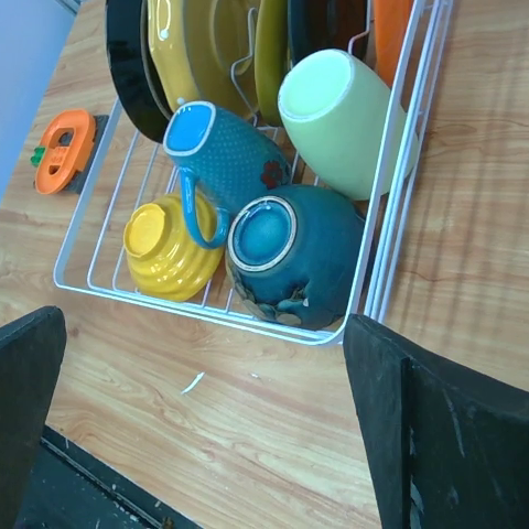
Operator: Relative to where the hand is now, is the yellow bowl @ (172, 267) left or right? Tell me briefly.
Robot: Going by the photo, left.
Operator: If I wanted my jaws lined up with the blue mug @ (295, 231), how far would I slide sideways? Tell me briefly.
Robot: Should be 2.3 in to the right.
